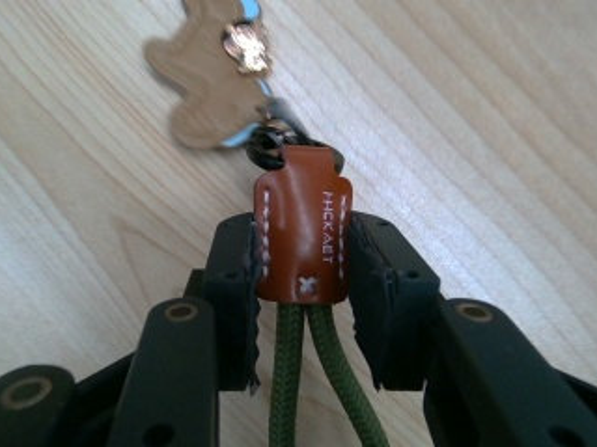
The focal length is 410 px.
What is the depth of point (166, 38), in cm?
13.8
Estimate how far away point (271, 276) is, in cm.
9.6
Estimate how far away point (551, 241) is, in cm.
13.6
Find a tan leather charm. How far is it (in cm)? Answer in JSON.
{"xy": [303, 192], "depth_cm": 9.5}
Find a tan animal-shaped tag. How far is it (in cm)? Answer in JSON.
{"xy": [217, 114], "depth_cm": 13.0}
